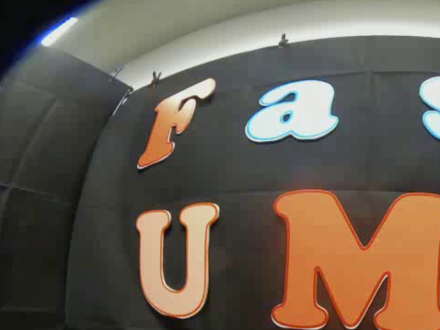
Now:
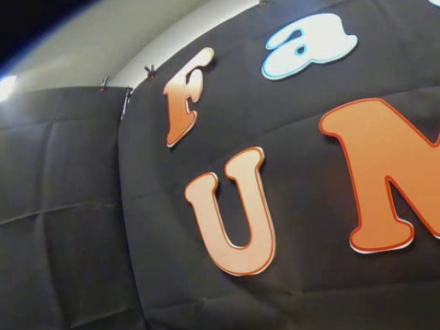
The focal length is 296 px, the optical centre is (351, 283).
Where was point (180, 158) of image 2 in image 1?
[145, 185]
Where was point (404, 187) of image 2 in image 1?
[328, 279]
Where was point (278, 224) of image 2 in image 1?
[213, 281]
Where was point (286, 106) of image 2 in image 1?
[253, 171]
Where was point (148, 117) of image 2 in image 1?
[132, 128]
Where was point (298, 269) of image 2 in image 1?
[220, 324]
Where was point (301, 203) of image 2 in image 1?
[237, 267]
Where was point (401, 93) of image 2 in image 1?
[352, 191]
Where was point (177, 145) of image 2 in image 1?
[146, 169]
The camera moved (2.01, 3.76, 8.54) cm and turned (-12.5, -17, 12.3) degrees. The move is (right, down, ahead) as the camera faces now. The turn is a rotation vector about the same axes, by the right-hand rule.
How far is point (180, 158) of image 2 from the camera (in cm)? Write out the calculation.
In image 1: (145, 185)
Lens distortion: too large to triangulate
Depth ≈ 67.5 cm
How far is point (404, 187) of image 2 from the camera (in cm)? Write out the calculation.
In image 1: (328, 279)
Lens distortion: too large to triangulate
Depth ≈ 46.5 cm
